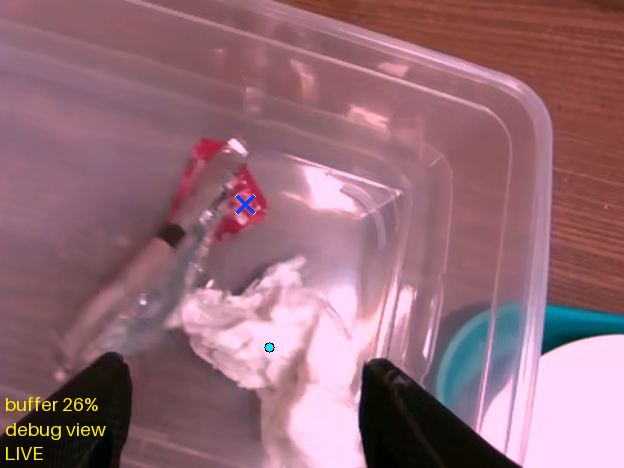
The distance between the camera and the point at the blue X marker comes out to 23.9 cm.
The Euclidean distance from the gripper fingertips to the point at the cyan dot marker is 11.7 cm.
